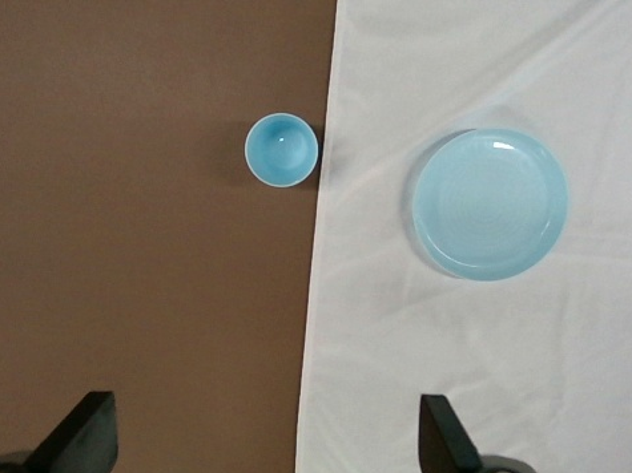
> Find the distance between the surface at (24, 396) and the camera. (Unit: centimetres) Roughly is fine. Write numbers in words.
sixty-eight centimetres
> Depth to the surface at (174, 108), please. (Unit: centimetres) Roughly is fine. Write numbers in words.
sixty-one centimetres
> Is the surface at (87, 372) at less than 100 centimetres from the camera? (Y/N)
Y
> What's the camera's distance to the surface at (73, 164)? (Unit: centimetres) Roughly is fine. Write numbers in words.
sixty-two centimetres
